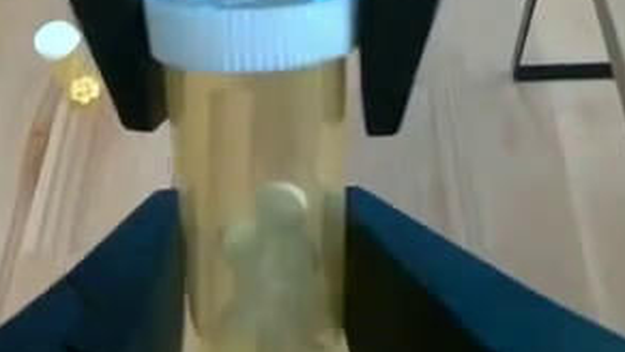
Checking: how far is pixel (x=181, y=172) from my camera right now? Measure in cm. Reply in plain English.
Roughly 9.2 centimeters from the viewpoint.

Camera-to-white cap located at (x=252, y=26) range? Measure in cm. Reply in plain English.
Its depth is about 7.8 centimeters.

What's the depth to pixel (x=417, y=112)? Measure in cm. Reply in plain English.
Pixel (x=417, y=112) sits about 43.1 centimeters away.

Tell me the distance between the white cap located at (x=252, y=26) and pixel (x=181, y=172). Measure in cm. Reply in plain English.
Looks like 2.4 centimeters.

